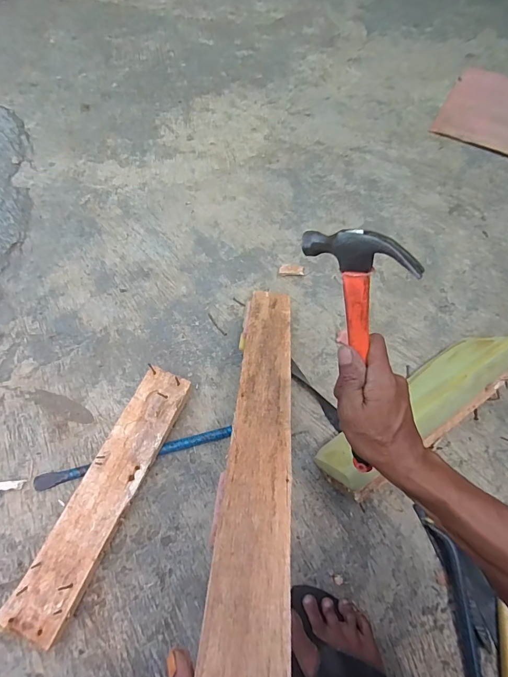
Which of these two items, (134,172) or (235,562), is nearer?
(235,562)

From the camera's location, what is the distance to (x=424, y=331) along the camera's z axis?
2.393ft

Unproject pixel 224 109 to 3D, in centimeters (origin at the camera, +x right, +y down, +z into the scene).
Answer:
(-8.3, -64.2, 102.5)

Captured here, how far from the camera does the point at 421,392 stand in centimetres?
59.1

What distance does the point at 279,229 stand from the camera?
840 mm

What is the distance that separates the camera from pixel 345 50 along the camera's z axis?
1189 millimetres

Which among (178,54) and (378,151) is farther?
(178,54)

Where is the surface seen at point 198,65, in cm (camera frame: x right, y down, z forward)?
(-17.1, -83.5, 111.9)

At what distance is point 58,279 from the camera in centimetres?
75.4

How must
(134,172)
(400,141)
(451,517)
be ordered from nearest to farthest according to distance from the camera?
(451,517)
(134,172)
(400,141)

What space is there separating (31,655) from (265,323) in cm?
57.6

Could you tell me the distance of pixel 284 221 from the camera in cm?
85.2

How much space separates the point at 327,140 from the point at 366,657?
1.096 m

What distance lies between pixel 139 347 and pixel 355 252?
0.507 meters

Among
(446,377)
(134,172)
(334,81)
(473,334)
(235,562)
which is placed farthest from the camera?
(334,81)

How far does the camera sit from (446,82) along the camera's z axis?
112.4 centimetres

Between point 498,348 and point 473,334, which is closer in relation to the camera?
point 498,348

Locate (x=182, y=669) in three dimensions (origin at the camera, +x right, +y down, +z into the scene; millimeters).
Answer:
(-58, 272, 295)

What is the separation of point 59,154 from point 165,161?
263 millimetres

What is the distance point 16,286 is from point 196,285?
36.5cm

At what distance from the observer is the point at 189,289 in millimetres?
758

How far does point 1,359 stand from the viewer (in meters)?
0.675

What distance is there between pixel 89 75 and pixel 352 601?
1404 mm
